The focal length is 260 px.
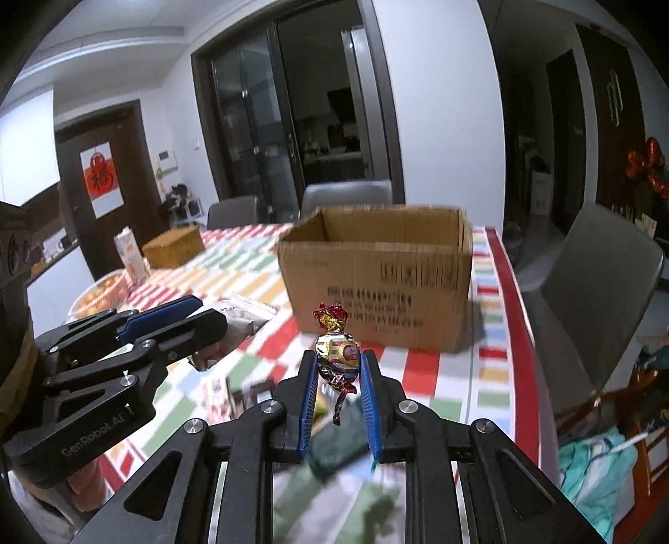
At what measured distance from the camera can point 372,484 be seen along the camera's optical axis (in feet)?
0.624

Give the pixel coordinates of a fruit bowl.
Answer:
(100,293)

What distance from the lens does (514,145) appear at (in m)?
2.680

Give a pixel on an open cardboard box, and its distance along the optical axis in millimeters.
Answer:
[376, 276], 278 millimeters

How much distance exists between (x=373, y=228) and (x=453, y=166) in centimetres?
113.6

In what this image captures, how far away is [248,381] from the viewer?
0.323 metres

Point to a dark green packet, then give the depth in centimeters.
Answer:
(339, 440), 21.6 centimeters

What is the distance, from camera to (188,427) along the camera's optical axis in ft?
0.203

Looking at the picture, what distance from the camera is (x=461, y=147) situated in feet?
3.672

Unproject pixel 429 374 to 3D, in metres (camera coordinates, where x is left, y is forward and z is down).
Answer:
(-0.111, 0.291, 0.105)

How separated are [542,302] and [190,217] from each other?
255.8 cm

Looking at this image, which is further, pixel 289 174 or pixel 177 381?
pixel 289 174

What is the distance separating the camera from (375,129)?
1.384 m

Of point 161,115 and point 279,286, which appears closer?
point 279,286

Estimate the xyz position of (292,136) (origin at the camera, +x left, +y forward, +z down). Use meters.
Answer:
(0.315, 1.548, -1.049)

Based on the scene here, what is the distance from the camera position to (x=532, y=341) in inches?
11.21

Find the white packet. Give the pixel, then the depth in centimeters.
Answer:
(243,318), 14.6 centimeters

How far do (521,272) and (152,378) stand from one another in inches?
85.92

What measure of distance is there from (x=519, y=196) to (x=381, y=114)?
283.5 centimetres

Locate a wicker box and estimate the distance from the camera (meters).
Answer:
[174, 247], 0.732 meters

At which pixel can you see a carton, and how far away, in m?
(132, 251), 0.674 m

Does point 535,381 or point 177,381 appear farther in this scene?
point 177,381

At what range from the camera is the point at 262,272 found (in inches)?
23.69
